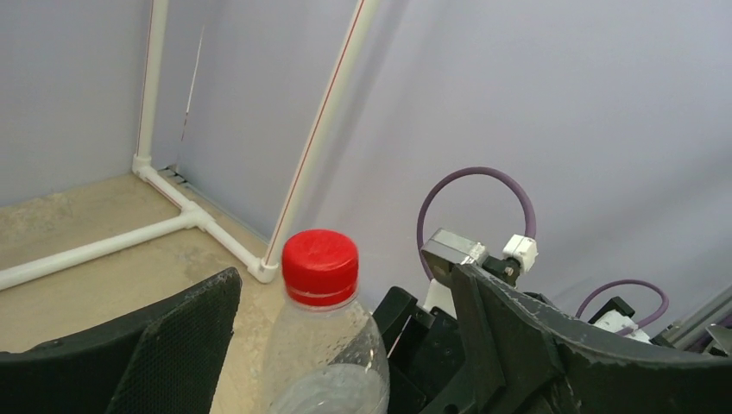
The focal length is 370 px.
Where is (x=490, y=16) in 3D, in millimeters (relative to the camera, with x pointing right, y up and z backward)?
(180, 287, -554)

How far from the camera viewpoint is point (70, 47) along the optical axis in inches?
22.45

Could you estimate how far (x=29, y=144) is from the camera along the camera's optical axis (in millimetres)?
594

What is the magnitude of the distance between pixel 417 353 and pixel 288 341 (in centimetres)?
12.6

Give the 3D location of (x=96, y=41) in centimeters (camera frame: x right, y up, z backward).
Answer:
(-44.4, 27.0, -59.6)

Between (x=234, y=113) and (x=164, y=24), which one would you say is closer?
(x=164, y=24)

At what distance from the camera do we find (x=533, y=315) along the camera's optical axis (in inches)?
3.60

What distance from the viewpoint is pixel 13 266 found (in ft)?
1.679

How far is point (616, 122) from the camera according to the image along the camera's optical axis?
0.535 metres

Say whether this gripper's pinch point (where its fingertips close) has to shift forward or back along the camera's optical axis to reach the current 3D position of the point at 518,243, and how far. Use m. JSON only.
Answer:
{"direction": "forward", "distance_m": 0.086}

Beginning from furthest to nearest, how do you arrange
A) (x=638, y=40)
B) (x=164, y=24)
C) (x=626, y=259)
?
(x=164, y=24) → (x=626, y=259) → (x=638, y=40)

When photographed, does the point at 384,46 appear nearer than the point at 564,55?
No

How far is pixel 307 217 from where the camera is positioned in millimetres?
815

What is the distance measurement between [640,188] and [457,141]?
28.3 cm

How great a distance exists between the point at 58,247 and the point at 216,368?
64.9 cm

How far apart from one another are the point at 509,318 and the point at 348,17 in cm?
65.3

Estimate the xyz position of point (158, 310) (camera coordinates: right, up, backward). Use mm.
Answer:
(-54, -26, -94)

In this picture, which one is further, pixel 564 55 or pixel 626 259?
pixel 626 259

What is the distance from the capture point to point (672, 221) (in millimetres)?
549

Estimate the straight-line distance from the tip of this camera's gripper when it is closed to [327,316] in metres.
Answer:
0.025

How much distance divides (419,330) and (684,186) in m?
0.507

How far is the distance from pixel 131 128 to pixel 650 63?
2.932 ft

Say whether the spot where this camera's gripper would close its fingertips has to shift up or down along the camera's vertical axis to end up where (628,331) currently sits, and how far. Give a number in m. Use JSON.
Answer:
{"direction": "down", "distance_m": 0.129}

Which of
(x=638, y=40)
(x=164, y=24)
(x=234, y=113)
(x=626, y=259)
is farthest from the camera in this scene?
(x=234, y=113)

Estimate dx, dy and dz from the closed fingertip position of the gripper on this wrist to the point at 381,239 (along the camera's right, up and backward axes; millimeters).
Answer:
(30, -38, -610)

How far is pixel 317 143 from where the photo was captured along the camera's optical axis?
1.839 feet

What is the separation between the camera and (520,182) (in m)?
0.616
